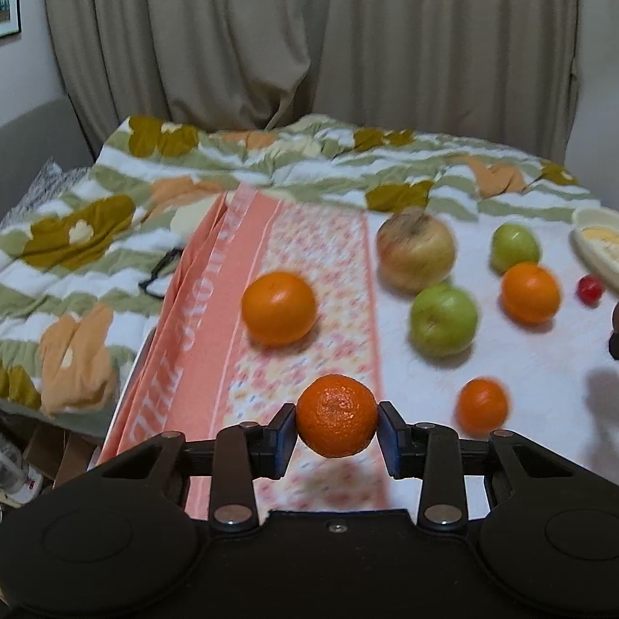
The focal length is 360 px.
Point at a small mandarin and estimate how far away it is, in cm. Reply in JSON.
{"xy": [337, 416], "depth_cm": 13.1}
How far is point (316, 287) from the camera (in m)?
0.321
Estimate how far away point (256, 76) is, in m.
1.027
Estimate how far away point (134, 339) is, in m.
0.532
